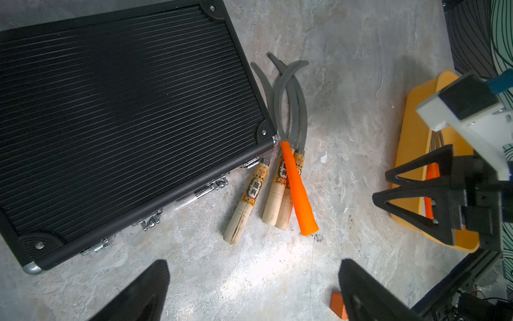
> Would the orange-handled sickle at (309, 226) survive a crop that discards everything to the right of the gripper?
no
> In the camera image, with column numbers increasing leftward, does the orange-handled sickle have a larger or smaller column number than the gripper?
smaller
